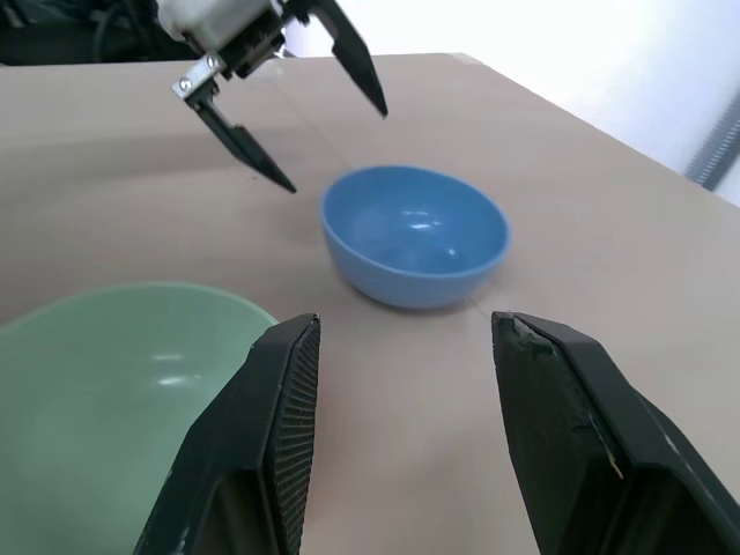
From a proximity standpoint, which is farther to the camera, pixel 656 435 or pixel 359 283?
pixel 359 283

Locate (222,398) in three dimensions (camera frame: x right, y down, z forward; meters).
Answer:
(-0.021, 0.018, 0.067)

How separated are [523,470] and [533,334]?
0.078 ft

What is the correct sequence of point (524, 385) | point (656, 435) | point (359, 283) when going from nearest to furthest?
point (656, 435) → point (524, 385) → point (359, 283)

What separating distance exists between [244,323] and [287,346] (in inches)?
6.66

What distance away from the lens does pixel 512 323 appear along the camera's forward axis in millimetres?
91

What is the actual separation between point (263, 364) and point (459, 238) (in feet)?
1.026

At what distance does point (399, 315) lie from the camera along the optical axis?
1.080 feet

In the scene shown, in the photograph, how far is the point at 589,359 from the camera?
71mm

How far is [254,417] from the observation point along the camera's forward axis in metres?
0.063

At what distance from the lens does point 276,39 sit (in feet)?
0.876

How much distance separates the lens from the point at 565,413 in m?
0.064

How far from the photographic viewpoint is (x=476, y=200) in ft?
1.180

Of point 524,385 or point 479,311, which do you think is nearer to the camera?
point 524,385

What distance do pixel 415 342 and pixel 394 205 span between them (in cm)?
11.6

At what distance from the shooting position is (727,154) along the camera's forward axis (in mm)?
724

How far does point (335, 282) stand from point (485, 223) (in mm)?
125

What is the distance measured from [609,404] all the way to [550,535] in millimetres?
23

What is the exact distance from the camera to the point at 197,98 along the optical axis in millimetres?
264

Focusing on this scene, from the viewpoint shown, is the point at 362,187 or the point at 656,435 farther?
the point at 362,187

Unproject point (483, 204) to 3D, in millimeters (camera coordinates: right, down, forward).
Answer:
(94, -57, 357)

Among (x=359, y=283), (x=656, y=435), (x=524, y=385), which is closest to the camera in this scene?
(x=656, y=435)

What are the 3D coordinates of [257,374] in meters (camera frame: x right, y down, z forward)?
(-0.016, 0.015, 0.070)
